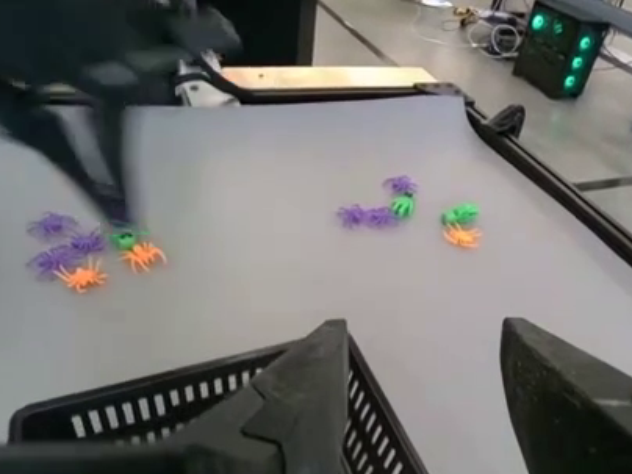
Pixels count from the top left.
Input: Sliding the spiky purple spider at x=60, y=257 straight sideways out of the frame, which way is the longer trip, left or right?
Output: Right.
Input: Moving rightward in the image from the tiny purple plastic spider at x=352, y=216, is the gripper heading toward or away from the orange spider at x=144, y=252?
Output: Away from.
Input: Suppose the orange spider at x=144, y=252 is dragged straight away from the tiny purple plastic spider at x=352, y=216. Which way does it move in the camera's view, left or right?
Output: Left.
